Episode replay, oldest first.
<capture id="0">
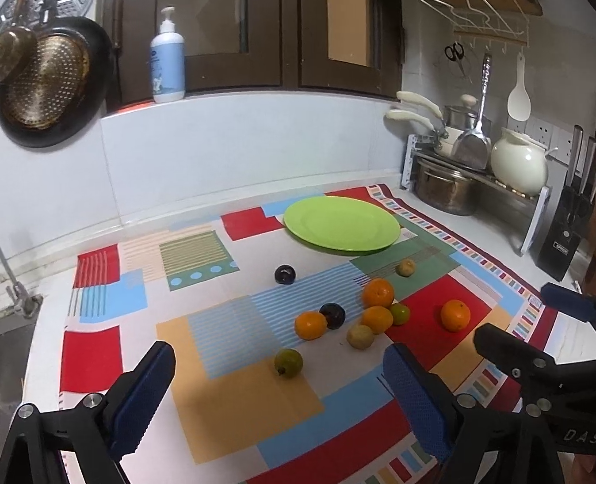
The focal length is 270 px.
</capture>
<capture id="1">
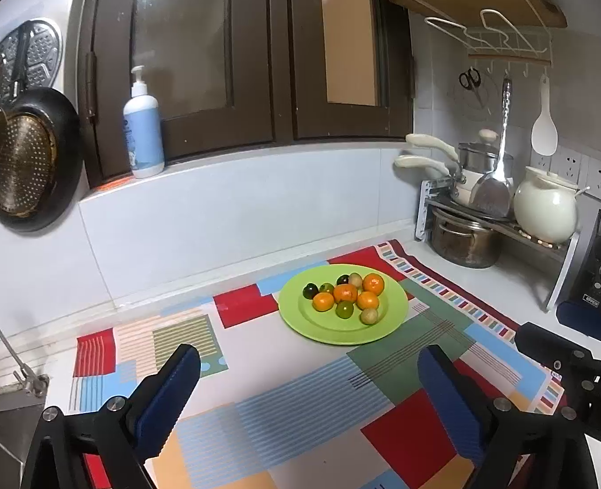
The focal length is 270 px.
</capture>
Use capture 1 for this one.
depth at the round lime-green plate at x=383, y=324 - 39.2 centimeters
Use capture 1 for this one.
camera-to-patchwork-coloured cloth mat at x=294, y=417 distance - 27.1 centimeters
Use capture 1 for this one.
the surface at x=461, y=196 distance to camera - 53.6 centimeters
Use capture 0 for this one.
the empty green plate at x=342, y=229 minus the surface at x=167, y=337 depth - 23.0 centimeters
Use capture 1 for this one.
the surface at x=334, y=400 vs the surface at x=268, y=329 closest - the surface at x=334, y=400
